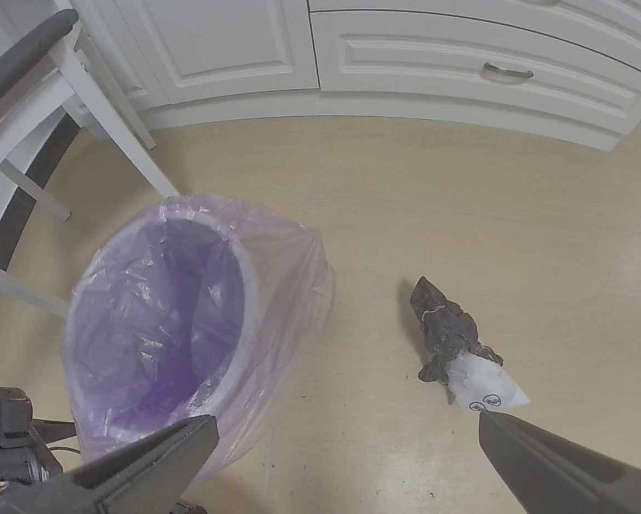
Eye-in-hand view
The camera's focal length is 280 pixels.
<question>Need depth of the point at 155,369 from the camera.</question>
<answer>Its depth is about 0.294 m.</answer>
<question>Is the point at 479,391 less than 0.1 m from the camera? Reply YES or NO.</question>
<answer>NO.</answer>
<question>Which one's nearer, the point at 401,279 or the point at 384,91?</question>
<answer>Should be the point at 401,279.</answer>
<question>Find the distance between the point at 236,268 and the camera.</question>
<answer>Estimated at 0.251 m.</answer>
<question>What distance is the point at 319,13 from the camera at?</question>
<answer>About 0.444 m.</answer>
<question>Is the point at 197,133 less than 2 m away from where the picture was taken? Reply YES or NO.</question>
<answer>YES.</answer>
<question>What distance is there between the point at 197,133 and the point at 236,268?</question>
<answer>approx 0.650 m</answer>
